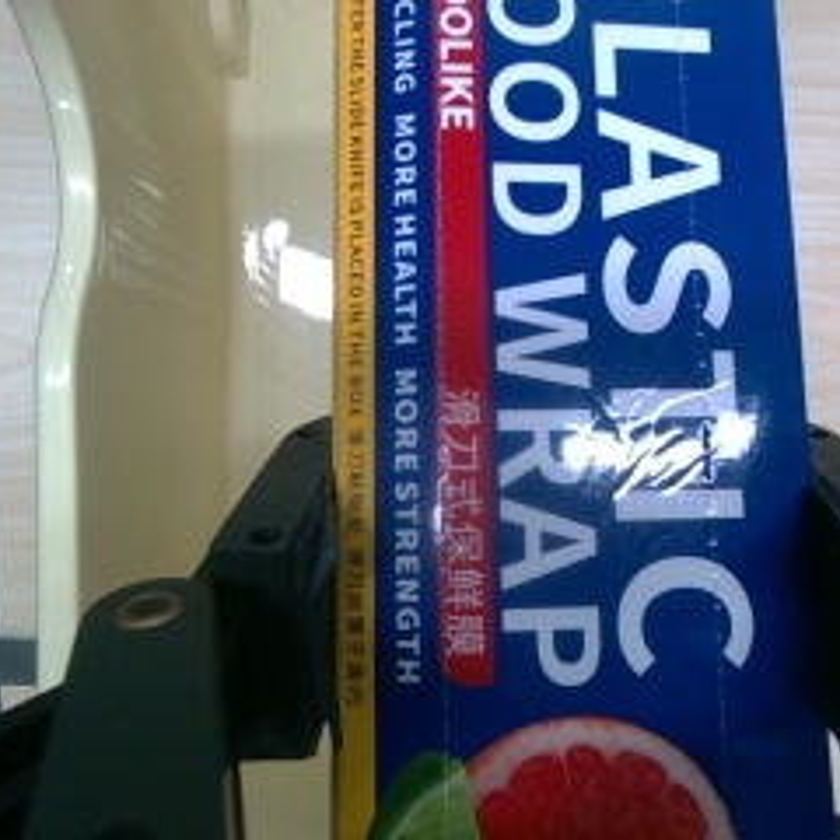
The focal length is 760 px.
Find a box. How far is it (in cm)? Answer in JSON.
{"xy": [575, 435], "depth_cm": 8.8}
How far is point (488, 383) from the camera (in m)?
0.09
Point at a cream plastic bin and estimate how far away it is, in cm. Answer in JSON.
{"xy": [183, 351], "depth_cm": 27.5}
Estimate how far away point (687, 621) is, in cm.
8.5
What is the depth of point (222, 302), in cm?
32.7
